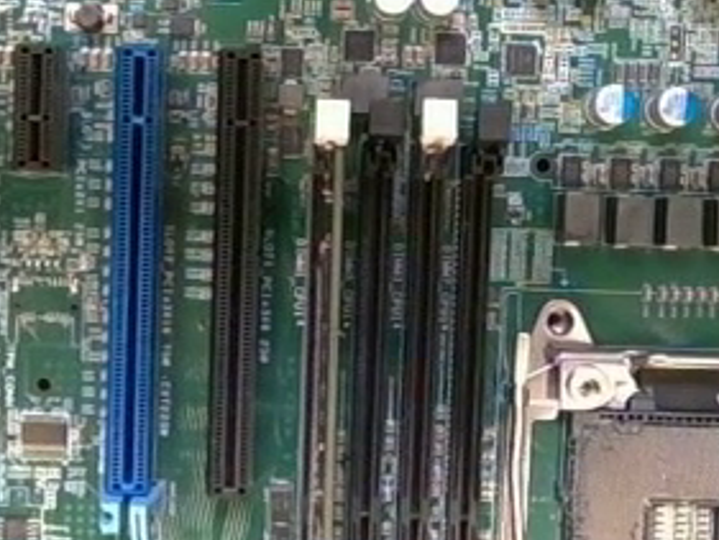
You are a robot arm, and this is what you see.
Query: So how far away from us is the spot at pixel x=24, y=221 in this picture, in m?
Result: 0.205 meters
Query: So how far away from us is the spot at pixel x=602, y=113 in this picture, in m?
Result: 0.207 meters
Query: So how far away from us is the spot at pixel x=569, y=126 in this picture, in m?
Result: 0.213 meters
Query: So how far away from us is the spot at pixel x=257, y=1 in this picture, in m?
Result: 0.207 meters
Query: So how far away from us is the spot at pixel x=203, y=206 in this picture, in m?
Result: 0.207 meters
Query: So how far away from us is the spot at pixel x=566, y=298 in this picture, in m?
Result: 0.214 meters
